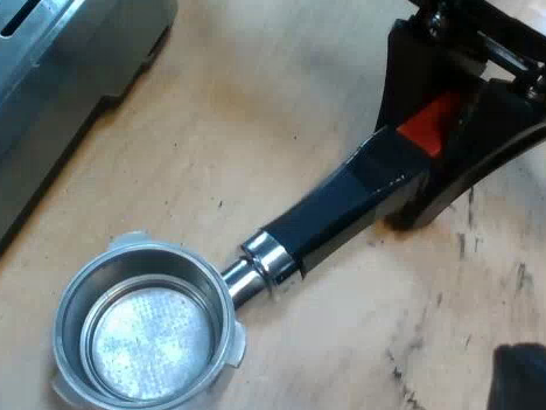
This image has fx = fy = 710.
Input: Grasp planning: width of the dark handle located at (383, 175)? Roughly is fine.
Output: About 1 in
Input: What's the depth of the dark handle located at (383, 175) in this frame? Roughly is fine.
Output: About 11 in
